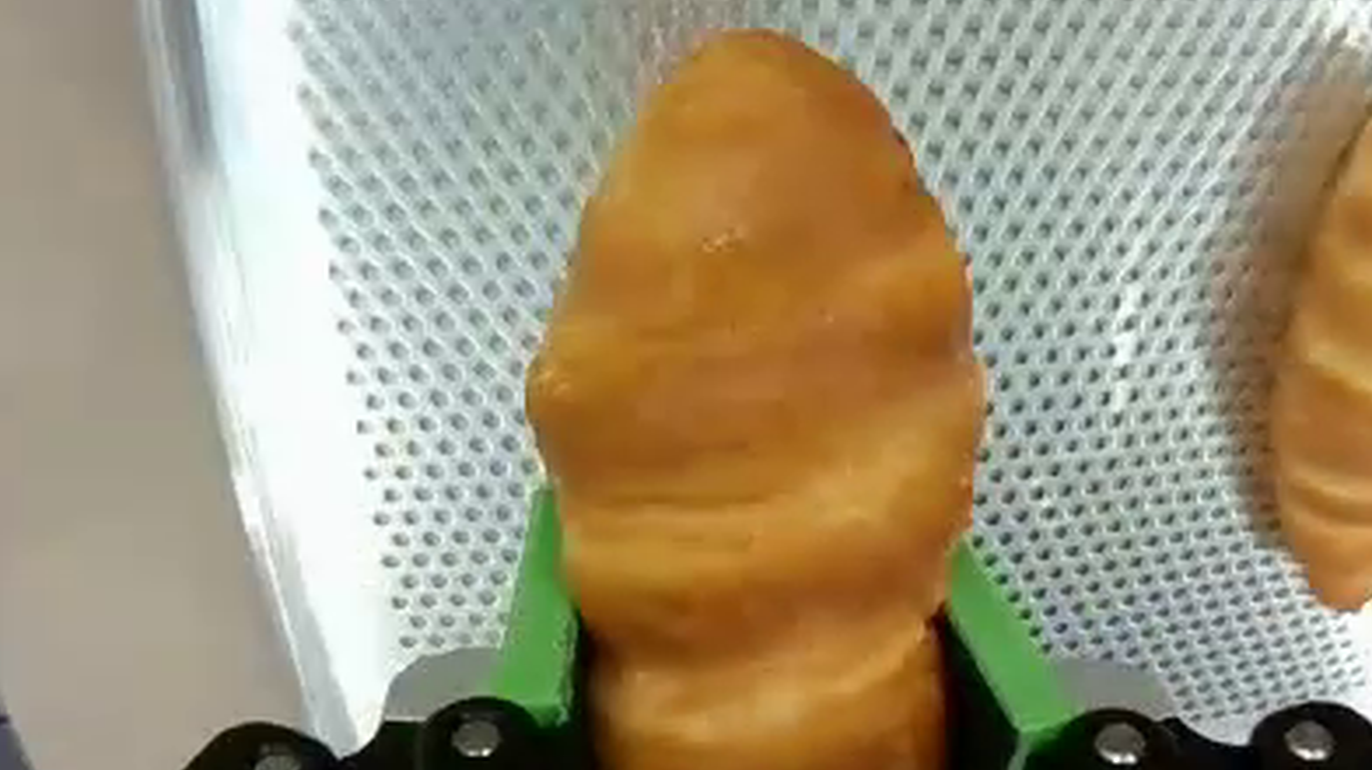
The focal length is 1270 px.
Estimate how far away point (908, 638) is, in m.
0.116
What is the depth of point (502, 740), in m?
0.098
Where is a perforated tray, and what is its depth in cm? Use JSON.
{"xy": [1125, 1], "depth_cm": 28.3}
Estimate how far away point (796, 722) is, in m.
0.111
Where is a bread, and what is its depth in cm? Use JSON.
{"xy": [754, 397], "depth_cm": 11.1}
